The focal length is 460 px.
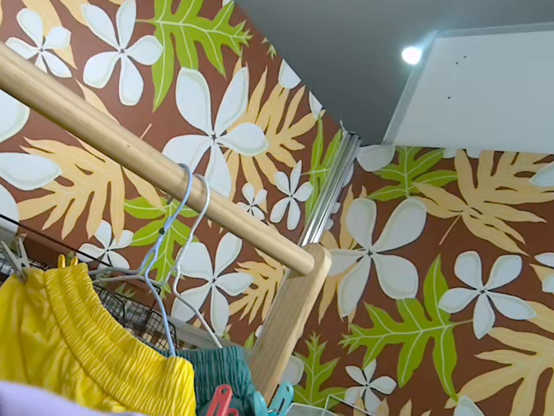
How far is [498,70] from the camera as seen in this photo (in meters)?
1.070

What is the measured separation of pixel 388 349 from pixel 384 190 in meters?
0.331

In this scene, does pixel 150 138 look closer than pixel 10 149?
No

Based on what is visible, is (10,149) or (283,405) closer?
(283,405)

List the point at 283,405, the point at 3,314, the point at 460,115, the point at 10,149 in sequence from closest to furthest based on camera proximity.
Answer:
1. the point at 283,405
2. the point at 3,314
3. the point at 10,149
4. the point at 460,115

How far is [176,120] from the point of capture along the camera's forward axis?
79.6 cm

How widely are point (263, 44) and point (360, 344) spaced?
23.30 inches

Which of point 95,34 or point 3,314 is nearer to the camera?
point 3,314

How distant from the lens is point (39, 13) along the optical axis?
600 millimetres

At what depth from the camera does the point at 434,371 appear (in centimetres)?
85.9

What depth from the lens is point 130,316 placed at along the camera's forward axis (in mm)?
767

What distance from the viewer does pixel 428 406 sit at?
0.840 m

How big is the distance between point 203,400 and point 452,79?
3.173 feet

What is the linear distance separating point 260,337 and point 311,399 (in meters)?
0.440

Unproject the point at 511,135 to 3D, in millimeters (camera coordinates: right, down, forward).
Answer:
(429, -122, 977)

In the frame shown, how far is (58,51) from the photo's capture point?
2.055 feet

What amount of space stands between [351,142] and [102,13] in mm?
674

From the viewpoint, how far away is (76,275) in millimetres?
432

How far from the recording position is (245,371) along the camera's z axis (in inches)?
14.56

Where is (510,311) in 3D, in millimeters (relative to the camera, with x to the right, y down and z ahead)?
(377, 166, 837)

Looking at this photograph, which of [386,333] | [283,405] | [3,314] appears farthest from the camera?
[386,333]

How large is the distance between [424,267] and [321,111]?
39.1 cm

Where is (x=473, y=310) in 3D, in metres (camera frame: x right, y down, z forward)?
(0.333, 0.173, 0.868)
